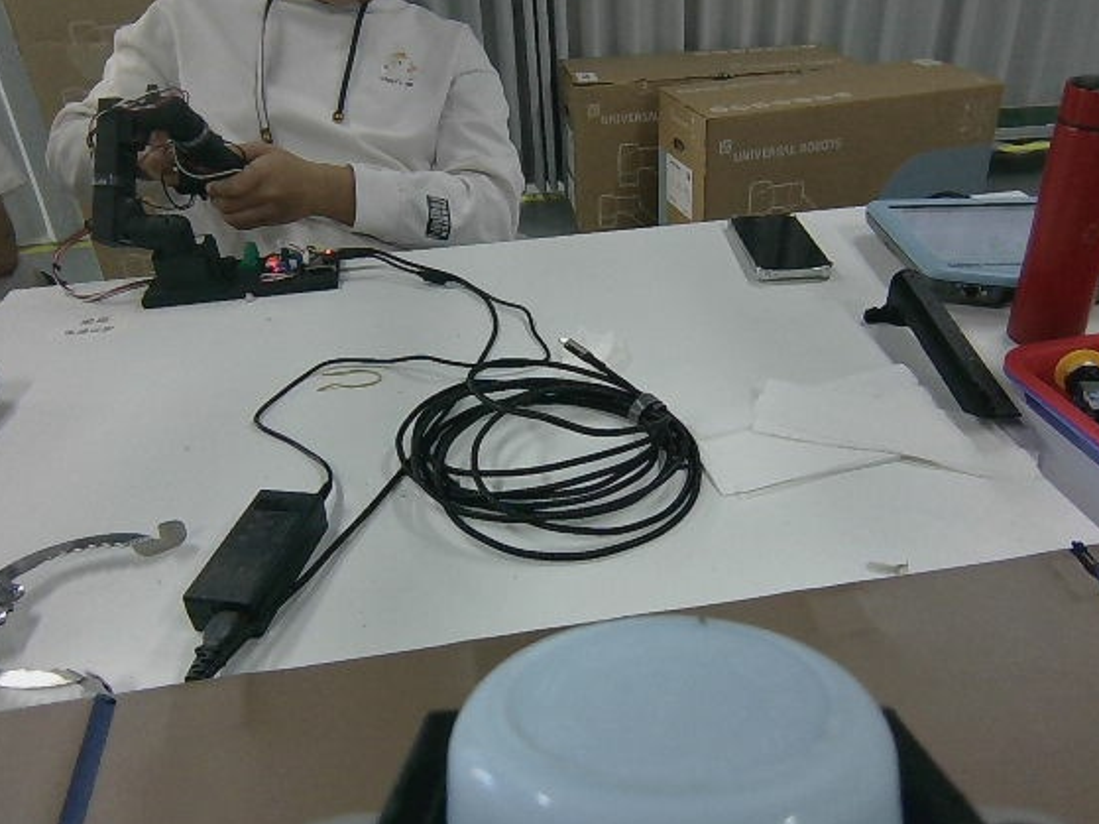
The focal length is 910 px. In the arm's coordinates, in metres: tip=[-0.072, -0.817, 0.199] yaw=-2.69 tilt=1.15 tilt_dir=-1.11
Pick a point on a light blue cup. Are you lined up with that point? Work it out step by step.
Light blue cup: pixel (653, 756)
Going straight down, the gripper lands at: (658, 759)
Error right in the image ≈ -0.002 m
Error up in the image ≈ -0.032 m
Image right, in the arm's axes = (cos(yaw), sin(yaw)) = (cos(-2.69), sin(-2.69)) = (-0.900, -0.436)
Image up, in the arm's axes = (-sin(yaw), cos(yaw)) = (0.436, -0.900)
Move = error right × image right + error up × image up = -0.002 × (-0.900, -0.436) + (-0.032) × (0.436, -0.900) = (-0.012, 0.030) m
Goal = tip + move = (-0.072, -0.817) + (-0.012, 0.030) = (-0.084, -0.787) m
Distance to move = √((-0.012)² + 0.030²) = 0.032 m
Lined up (within 0.02 m)? 0.032 ≥ 0.02, so no
